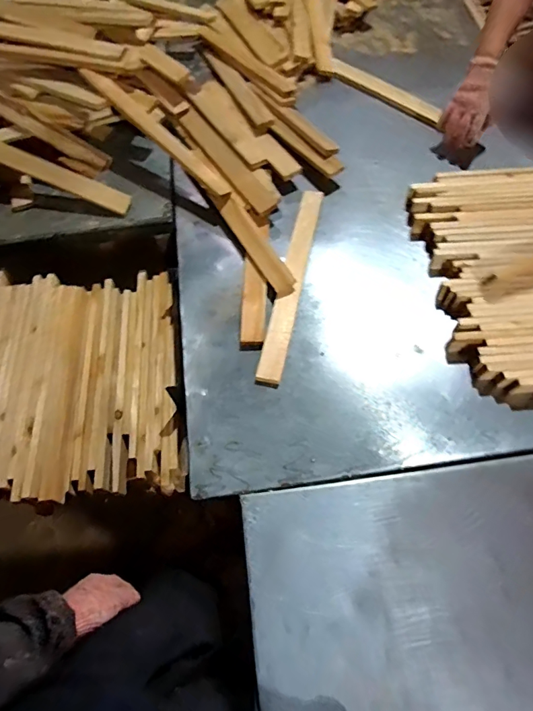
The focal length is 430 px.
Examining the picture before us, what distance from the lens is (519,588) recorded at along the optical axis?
65.0 cm

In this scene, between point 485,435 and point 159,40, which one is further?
point 159,40

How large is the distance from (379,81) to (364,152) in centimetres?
32.6

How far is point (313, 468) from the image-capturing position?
2.461 feet

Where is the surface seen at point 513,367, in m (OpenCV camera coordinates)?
(0.436, 0.021, 0.767)

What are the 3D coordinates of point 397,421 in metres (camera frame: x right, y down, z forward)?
(0.236, 0.120, 0.784)

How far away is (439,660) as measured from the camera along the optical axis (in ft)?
2.047

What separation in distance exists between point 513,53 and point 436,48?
0.698ft

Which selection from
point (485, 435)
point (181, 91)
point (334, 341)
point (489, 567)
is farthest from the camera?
point (181, 91)

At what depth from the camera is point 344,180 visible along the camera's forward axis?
104.9 cm

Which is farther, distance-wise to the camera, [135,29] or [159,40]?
[159,40]

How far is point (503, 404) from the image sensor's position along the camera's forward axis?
788 millimetres

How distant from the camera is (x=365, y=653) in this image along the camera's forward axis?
634 mm

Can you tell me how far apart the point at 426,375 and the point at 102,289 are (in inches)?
31.07

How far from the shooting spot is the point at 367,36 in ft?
4.381

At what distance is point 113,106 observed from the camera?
109.9cm

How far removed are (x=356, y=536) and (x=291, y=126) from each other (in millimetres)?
945

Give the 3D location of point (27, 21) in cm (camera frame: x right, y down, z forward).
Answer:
(-62.9, -87.9, 114.3)

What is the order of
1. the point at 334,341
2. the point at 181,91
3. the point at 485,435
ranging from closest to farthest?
the point at 485,435, the point at 334,341, the point at 181,91

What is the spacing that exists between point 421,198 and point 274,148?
37.4 centimetres

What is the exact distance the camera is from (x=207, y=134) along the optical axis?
112.7 centimetres

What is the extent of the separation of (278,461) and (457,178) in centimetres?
73.1

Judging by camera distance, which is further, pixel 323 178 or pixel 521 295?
pixel 323 178
